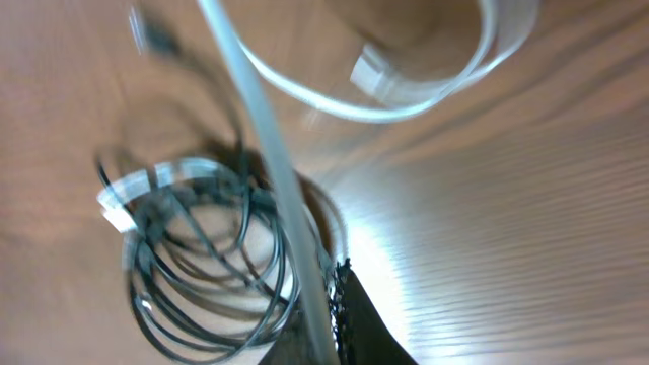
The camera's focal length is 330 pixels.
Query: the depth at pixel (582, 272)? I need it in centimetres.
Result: About 20.7 centimetres.
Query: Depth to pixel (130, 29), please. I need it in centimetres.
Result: About 22.7 centimetres.
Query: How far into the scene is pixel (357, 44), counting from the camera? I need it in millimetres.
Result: About 200 millimetres.
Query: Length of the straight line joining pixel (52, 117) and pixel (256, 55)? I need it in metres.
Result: About 0.179 metres.
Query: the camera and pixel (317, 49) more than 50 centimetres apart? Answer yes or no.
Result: No.
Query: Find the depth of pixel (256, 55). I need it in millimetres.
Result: About 214 millimetres.
